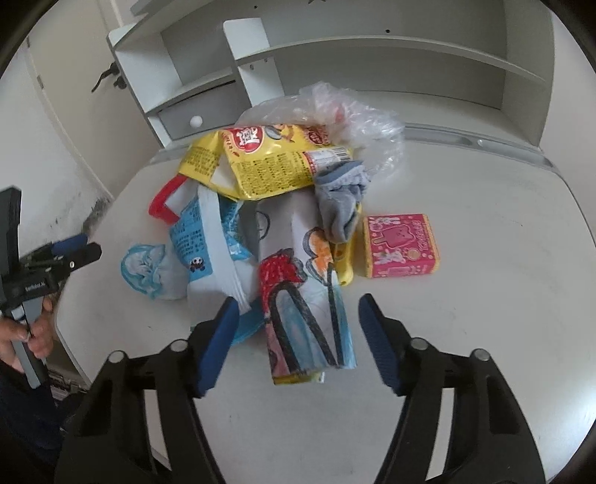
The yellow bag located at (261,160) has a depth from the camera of 15.7 cm.
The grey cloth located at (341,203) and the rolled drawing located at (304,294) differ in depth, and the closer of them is the rolled drawing.
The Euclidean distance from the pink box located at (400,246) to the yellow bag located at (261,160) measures 11.4 cm.
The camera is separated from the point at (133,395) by 5.0 cm.
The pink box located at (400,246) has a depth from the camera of 14.0 cm.
